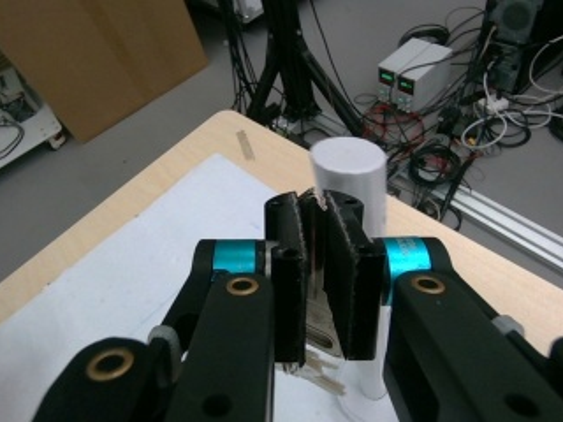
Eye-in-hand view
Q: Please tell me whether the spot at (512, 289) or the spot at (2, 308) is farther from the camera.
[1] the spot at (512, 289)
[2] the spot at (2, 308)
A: 2
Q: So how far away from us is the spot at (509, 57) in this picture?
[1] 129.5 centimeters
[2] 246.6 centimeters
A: 1
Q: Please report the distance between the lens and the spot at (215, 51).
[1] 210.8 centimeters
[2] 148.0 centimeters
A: 1
